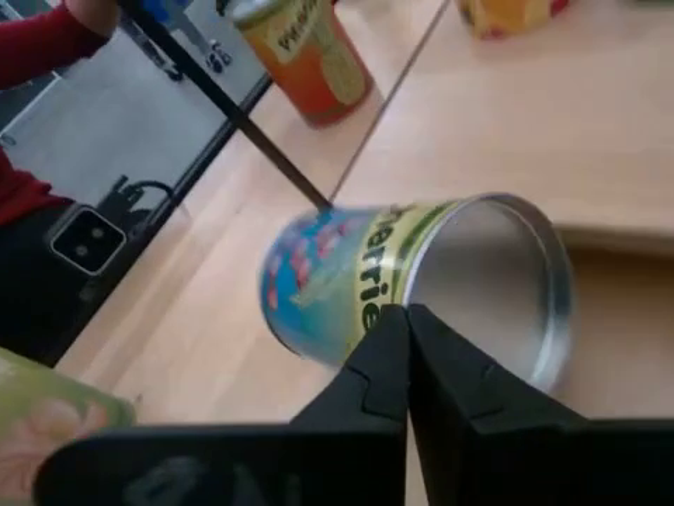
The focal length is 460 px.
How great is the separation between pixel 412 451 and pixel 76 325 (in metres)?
0.31

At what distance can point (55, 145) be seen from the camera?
127.07 inches

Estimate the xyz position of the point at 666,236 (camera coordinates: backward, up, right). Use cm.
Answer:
(-12.7, 0.5, 9.7)

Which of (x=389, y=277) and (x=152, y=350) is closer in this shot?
(x=389, y=277)

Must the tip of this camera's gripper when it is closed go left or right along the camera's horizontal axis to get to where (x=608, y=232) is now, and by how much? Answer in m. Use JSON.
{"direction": "right", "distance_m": 0.067}

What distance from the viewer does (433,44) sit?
25.9cm

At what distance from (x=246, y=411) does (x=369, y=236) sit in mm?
139

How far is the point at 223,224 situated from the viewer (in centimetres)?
35.5

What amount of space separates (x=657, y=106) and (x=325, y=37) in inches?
8.75

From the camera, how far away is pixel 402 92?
0.810 feet

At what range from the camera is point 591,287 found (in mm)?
175

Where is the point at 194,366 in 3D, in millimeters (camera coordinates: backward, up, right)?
(-276, -67, -83)

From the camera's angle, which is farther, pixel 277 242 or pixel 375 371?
pixel 277 242

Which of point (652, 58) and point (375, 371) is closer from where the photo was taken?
point (375, 371)

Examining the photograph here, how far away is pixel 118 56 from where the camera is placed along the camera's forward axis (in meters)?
3.16

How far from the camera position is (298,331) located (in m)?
0.16

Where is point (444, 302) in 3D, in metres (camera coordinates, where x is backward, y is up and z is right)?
(-0.137, -0.015, 0.033)

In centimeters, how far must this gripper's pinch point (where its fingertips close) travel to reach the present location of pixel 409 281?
1.4

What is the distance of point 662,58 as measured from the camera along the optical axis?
0.17 meters

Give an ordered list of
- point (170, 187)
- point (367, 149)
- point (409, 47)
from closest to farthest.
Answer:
point (367, 149) → point (409, 47) → point (170, 187)

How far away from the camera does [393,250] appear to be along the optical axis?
0.410 feet

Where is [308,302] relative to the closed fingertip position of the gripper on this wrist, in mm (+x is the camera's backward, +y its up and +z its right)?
(-42, 3, -27)

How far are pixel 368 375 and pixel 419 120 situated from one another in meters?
0.18

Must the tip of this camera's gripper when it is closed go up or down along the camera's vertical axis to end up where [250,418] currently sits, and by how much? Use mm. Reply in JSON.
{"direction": "down", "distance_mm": 63}

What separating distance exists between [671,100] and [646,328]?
0.08 m

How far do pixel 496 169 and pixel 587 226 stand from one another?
47 mm

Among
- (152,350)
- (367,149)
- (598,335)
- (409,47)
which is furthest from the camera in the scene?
(409,47)
